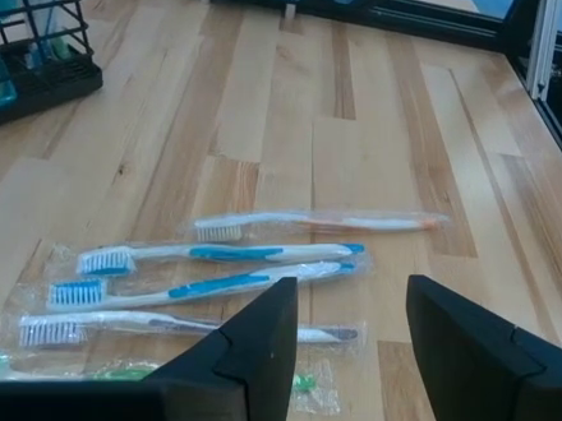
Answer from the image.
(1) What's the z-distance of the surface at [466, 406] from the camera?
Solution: roughly 7.2 cm
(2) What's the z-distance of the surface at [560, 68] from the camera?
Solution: roughly 55.8 cm
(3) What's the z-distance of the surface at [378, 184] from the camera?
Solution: roughly 35.0 cm
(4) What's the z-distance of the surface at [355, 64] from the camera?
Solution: roughly 47.8 cm
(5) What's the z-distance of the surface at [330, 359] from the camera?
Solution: roughly 24.5 cm
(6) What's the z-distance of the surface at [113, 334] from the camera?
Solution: roughly 24.2 cm
